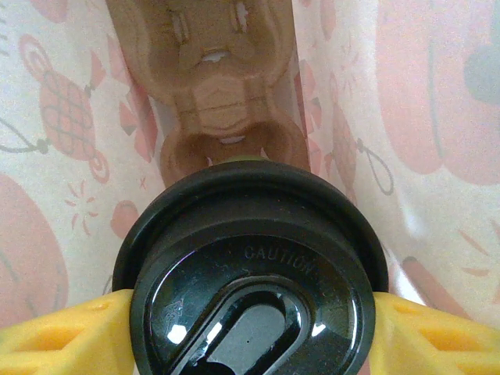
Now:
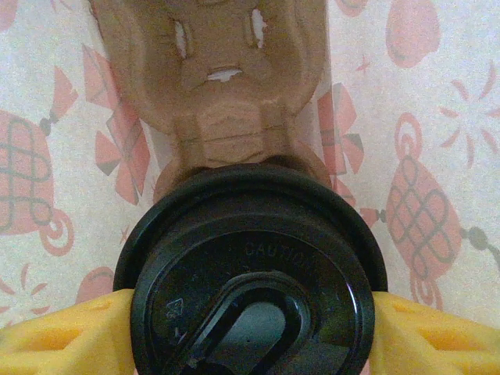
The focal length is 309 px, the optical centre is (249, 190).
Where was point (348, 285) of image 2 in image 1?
moved
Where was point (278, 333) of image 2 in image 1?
moved
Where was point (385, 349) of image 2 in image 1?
on the gripper
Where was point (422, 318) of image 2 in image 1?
on the gripper
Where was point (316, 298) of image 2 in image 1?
moved
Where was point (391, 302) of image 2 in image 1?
on the gripper
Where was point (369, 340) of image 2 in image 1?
on the gripper
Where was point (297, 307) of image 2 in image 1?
moved
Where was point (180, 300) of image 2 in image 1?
moved
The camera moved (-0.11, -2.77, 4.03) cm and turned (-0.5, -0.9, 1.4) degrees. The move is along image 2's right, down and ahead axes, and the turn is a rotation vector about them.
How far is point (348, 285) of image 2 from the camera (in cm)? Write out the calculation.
Match in image 1: it moved, so can't triangulate
Estimated depth ≈ 7.8 cm
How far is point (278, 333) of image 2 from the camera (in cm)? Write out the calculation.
Match in image 1: it moved, so can't triangulate
Estimated depth ≈ 7.8 cm
